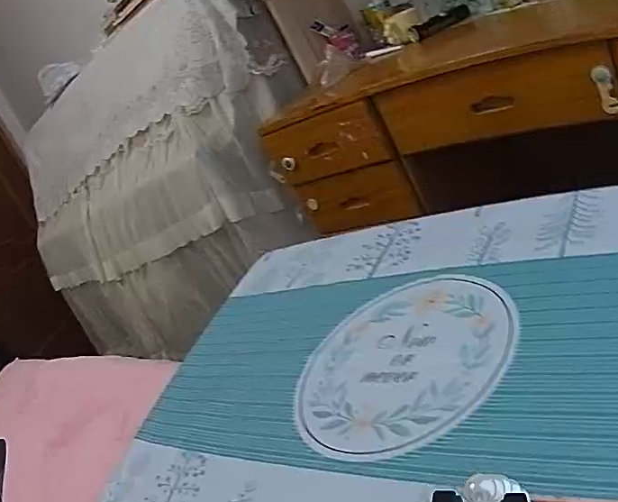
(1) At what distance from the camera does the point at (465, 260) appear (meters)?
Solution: 0.522 m
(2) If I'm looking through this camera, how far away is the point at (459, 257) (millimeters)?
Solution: 534 mm
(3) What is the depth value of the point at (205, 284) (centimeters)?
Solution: 171.2 cm
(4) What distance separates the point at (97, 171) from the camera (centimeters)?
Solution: 186.5 cm
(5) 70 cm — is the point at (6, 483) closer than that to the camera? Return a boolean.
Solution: False
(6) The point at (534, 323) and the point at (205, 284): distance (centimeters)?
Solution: 140.5 cm
